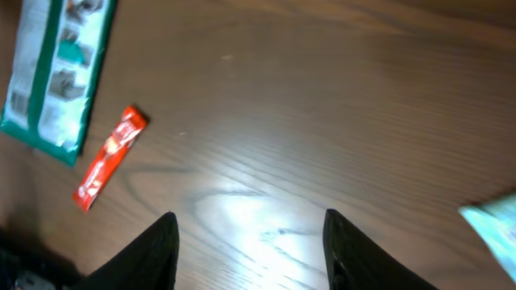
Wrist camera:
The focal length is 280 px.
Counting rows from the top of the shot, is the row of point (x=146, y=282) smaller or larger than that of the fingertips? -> larger
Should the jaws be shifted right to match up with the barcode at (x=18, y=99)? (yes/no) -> no
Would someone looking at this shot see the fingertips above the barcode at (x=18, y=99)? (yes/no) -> no
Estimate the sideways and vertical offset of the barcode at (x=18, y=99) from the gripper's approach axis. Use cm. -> left: 30.0cm, down: 4.1cm
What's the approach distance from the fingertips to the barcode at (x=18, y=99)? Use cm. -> 27.6cm
